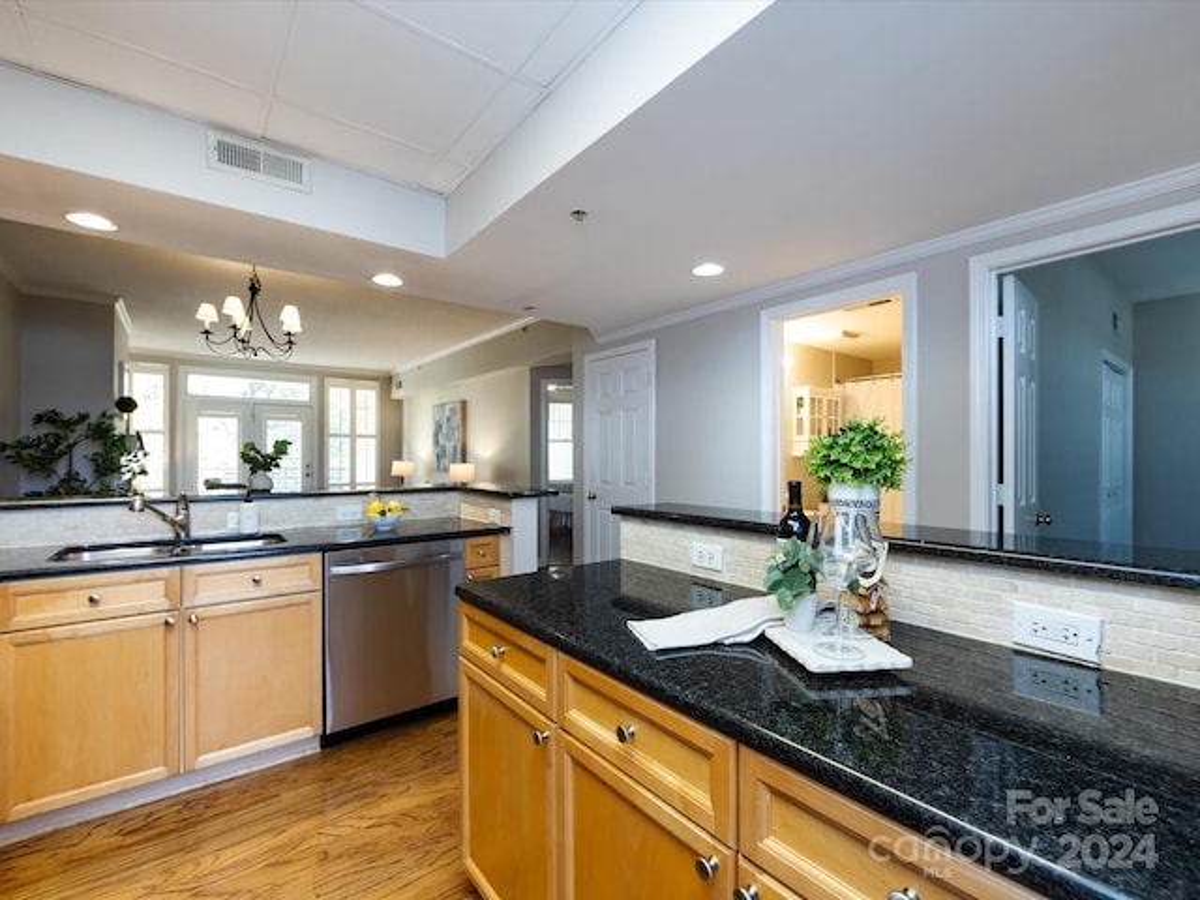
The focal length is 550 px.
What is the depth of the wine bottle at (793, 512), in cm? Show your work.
Edge pixels: (798, 480), (788, 539)
Actual size ≈ 15.0 cm
Apparent size = √((798 - 788)² + (539 - 480)²) = 60 px
Depth = focal length · actual size / apparent size = 550 · 15.0 / 60 = 137.5 cm
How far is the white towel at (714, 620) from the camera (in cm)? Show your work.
Edge pixels: (638, 641), (782, 612)
Actual size ≈ 31.6 cm
Apparent size = √((782 - 638)² + (641 - 612)²) = 147 px
Depth = focal length · actual size / apparent size = 550 · 31.6 / 147 = 118.2 cm
